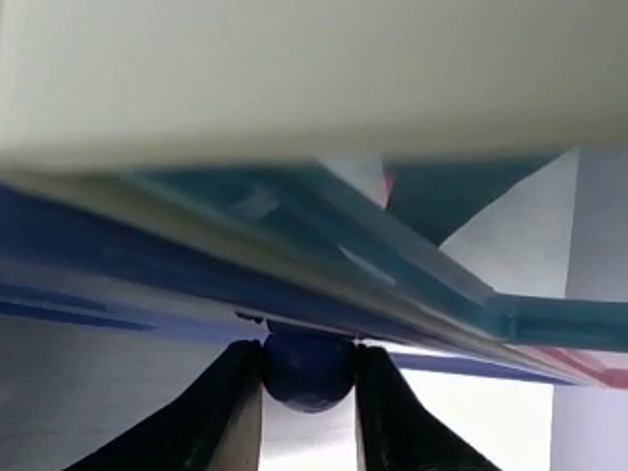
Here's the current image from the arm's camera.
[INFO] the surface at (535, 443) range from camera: 58.8 cm.
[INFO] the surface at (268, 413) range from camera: 20.7 cm.
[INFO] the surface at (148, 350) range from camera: 16.3 cm.
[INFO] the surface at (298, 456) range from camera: 22.4 cm.
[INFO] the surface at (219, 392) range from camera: 11.2 cm.
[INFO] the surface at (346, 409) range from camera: 25.5 cm.
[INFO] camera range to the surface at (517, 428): 52.4 cm.
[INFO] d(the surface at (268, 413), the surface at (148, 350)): 5.6 cm.
